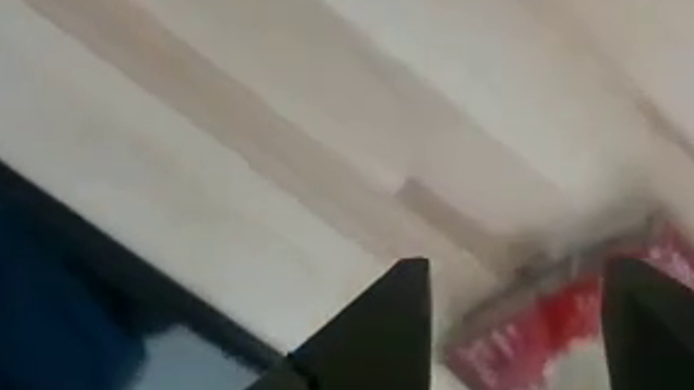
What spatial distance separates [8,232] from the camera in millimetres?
363

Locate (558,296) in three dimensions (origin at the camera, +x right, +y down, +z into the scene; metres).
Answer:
(0.075, 0.036, 0.274)

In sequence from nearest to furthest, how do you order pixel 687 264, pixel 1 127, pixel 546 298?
1. pixel 687 264
2. pixel 546 298
3. pixel 1 127

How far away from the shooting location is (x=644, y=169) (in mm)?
253

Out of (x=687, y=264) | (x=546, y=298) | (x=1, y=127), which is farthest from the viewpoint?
(x=1, y=127)

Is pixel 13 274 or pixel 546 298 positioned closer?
pixel 546 298

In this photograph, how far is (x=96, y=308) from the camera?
1.185ft

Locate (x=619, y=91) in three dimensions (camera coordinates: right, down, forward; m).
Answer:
(0.086, -0.033, 0.240)

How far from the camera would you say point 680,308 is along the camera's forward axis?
8.3 cm

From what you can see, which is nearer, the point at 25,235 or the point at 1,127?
the point at 1,127

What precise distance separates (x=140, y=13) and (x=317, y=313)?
0.447 feet

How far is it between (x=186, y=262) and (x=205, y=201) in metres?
0.035

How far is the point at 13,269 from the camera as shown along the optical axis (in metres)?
0.364

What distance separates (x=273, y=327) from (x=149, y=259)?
0.193ft

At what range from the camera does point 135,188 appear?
1.068 ft

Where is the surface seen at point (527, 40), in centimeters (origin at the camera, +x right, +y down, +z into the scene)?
(5.6, -4.8, 24.1)

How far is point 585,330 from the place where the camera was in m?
0.280

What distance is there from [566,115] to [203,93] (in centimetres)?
12.8

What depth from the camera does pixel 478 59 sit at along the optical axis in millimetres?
250

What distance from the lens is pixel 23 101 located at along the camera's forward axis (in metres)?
0.317

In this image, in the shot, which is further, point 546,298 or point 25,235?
point 25,235

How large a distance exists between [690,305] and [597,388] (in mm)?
230

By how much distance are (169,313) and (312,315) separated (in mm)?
63
